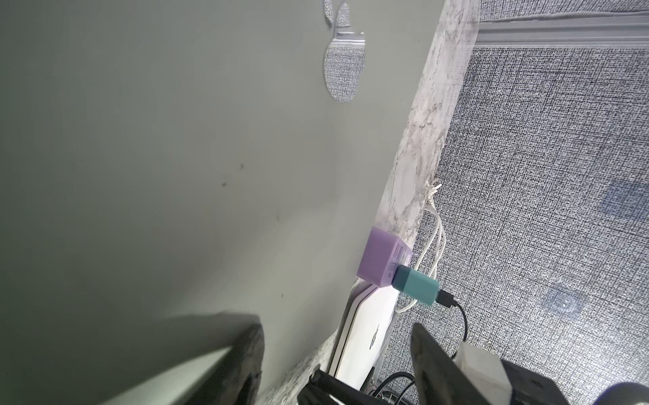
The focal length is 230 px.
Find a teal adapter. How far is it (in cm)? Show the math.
Pixel: (417, 288)
Edges: (410, 297), (422, 273)
Apparent size = sqrt((422 - 410)^2 + (297 - 273)^2) = 27 px
Physical size: about 2.8 cm
Distance = focal length * physical size / apparent size = 230 * 2.8 / 27 = 23.9 cm
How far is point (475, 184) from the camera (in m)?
0.57
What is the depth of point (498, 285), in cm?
57.4
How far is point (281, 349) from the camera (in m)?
0.12
